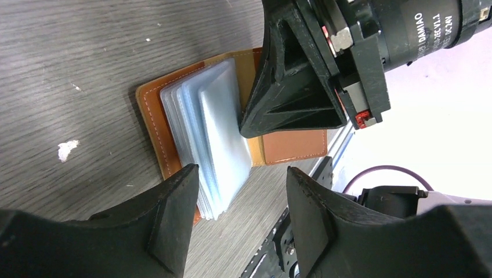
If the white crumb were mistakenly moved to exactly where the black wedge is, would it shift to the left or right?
Right
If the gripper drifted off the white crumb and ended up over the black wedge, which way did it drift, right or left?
Right
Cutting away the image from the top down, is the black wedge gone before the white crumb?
Yes
